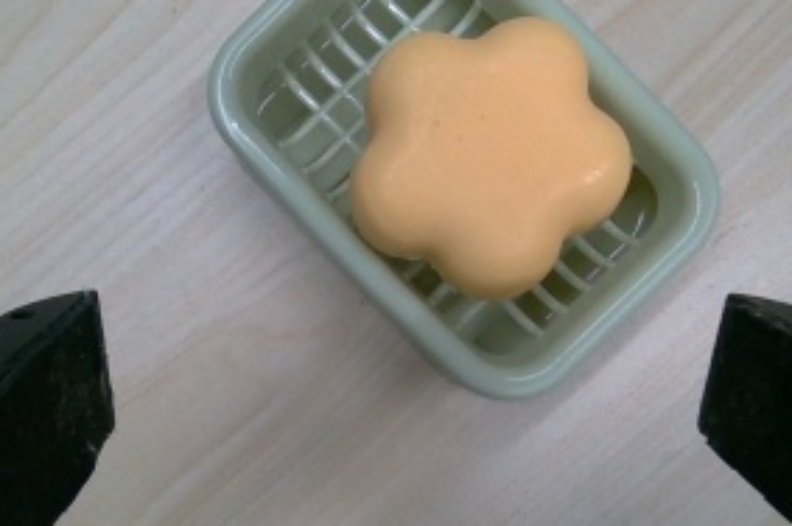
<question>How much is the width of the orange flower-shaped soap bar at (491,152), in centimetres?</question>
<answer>about 5.9 cm</answer>
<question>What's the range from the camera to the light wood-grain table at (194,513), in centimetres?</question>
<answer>about 18.7 cm</answer>
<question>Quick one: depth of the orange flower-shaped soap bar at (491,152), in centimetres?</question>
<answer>about 13.3 cm</answer>
